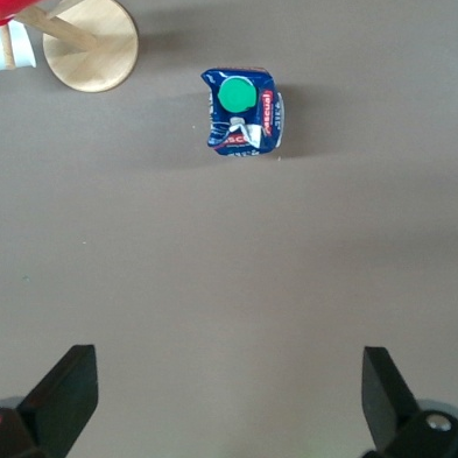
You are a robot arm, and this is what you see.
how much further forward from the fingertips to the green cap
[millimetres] About 260 millimetres
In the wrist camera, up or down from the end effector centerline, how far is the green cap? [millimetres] 139 millimetres up
